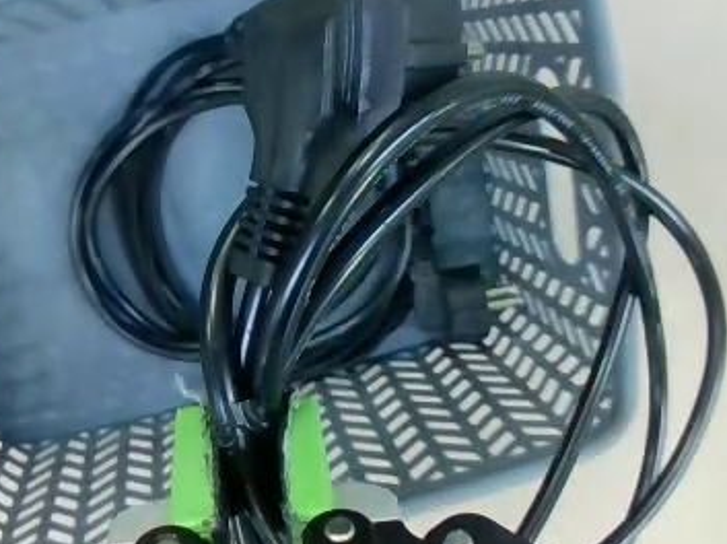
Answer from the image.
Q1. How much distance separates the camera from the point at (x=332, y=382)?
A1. Approximately 15.2 inches.

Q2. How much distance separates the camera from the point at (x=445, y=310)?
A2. Approximately 14.1 inches.

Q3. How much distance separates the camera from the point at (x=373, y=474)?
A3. Approximately 12.1 inches.

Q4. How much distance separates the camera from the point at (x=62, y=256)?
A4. Approximately 13.6 inches.

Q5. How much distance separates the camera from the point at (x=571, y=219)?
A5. Approximately 12.0 inches.

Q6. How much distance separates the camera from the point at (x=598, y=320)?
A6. Approximately 12.0 inches.

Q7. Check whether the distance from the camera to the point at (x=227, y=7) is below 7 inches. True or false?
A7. False

